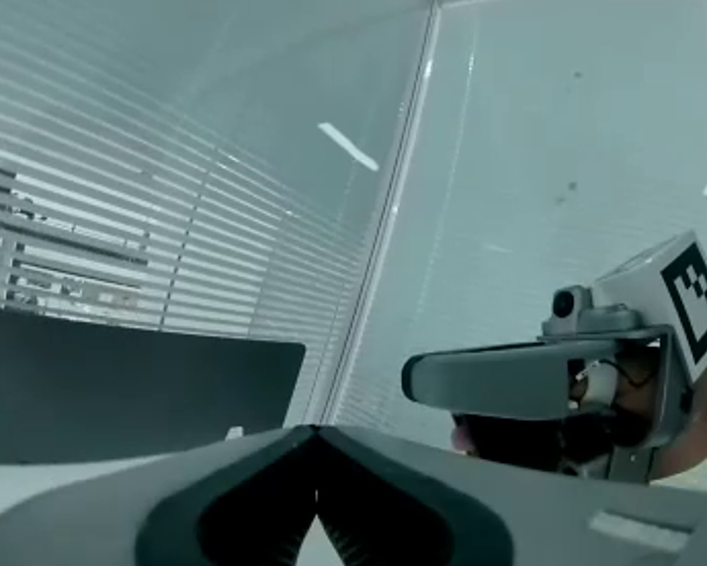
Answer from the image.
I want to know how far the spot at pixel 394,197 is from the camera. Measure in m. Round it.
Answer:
0.83 m
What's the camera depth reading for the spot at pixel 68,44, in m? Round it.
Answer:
0.23 m
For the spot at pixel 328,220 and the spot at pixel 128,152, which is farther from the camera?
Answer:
The spot at pixel 328,220
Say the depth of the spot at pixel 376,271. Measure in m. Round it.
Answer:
0.84 m
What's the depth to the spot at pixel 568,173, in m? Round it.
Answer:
0.61 m
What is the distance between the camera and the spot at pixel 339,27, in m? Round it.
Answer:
0.57 m
